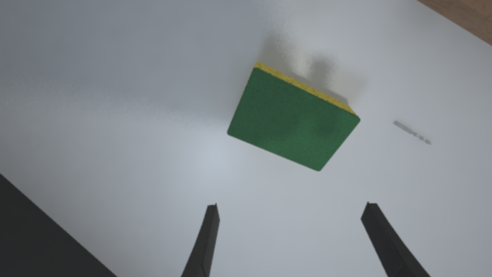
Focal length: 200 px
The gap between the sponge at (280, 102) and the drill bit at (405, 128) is 5.1cm.
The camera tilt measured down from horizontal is 59°.
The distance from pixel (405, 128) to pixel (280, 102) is 13.8cm.
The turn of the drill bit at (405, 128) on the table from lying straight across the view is 26°.
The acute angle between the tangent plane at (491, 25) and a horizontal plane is 88°.
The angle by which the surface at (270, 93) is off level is 0°.
